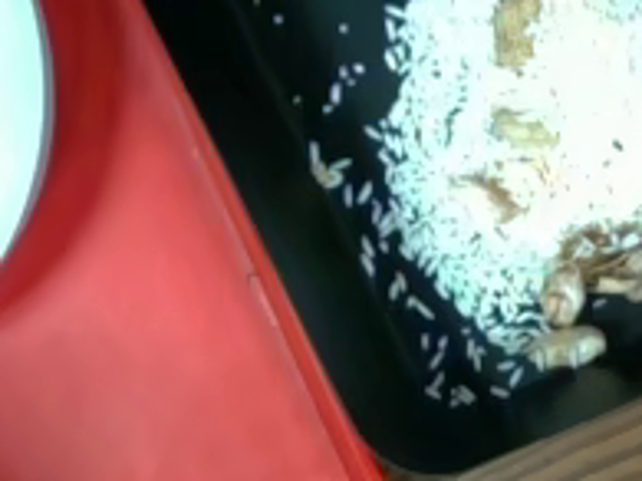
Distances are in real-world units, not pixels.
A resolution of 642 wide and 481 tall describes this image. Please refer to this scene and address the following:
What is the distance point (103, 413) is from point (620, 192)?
182 millimetres

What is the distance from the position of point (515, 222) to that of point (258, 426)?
0.11m

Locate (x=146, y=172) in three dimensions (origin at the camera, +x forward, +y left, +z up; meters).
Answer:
(0.356, 0.051, 0.020)

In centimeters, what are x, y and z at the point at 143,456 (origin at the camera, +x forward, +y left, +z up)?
(36.5, 5.5, -7.1)

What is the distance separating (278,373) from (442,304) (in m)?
0.06

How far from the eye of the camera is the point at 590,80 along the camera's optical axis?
0.30 m

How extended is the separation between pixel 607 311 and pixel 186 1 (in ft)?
0.49

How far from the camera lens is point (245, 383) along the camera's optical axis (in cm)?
35.1

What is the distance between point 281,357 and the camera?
34.6 cm

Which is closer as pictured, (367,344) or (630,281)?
(630,281)

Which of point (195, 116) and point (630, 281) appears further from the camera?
point (195, 116)

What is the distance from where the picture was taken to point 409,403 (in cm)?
32.7

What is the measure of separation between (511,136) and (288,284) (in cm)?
7.7

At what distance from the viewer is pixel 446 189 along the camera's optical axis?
1.057ft

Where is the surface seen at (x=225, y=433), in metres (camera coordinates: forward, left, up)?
(0.355, 0.029, -0.062)

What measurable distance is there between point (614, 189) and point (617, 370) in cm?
5.3

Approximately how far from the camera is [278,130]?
13.26 inches

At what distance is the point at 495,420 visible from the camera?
1.051 feet

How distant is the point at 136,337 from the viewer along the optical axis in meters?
0.36

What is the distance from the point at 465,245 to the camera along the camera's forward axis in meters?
0.32
